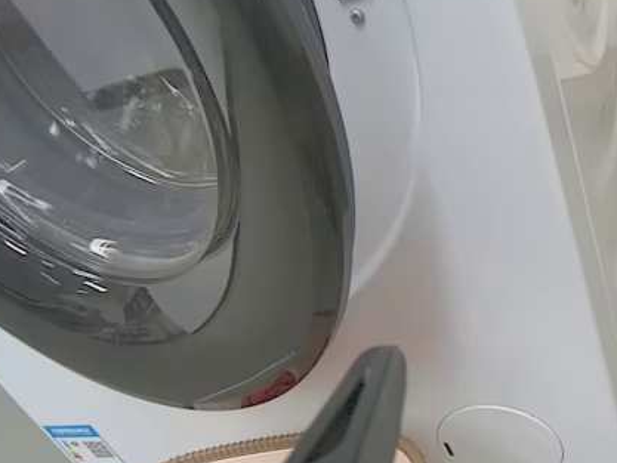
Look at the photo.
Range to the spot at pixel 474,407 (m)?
0.594 m
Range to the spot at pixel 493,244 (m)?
0.500 m
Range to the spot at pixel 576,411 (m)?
0.556 m
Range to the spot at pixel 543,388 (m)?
0.555 m
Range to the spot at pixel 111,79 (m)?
0.606 m
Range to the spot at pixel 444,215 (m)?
0.502 m
